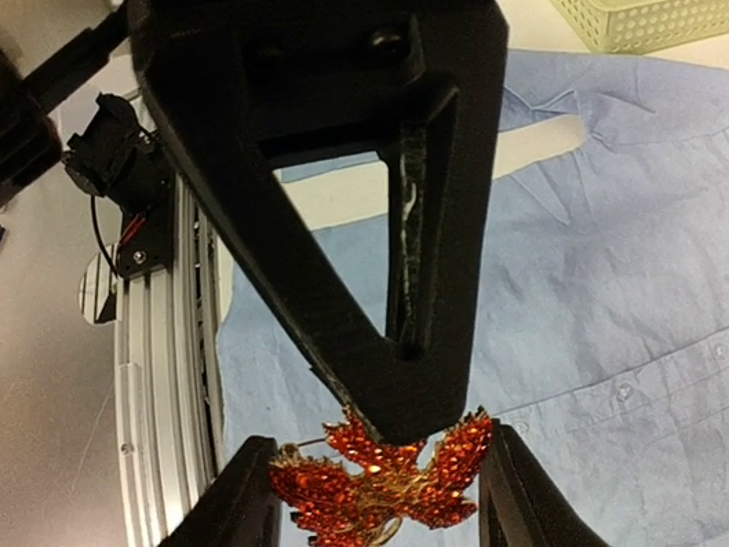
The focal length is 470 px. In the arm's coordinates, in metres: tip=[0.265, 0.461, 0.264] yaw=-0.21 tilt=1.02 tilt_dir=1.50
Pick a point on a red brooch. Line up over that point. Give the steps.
Red brooch: pixel (378, 481)
Spot straight below the gripper: (370, 458)
Error right in the picture ≈ 0.002 m
Error up in the picture ≈ -0.006 m
Picture right, in the arm's axes = (cos(yaw), sin(yaw)) = (cos(-0.21), sin(-0.21)) = (0.978, -0.208)
Picture up, in the arm's axes = (-sin(yaw), cos(yaw)) = (0.208, 0.978)
Move = error right × picture right + error up × picture up = 0.002 × (0.978, -0.208) + (-0.006) × (0.208, 0.978) = (0.001, -0.006) m
Target = tip + move = (0.265, 0.461) + (0.001, -0.006) = (0.266, 0.455) m
Length of the move = √(0.001² + (-0.006)²) = 0.006 m
Lined up before the move (within 0.02 m)? 0.006 < 0.02, so yes
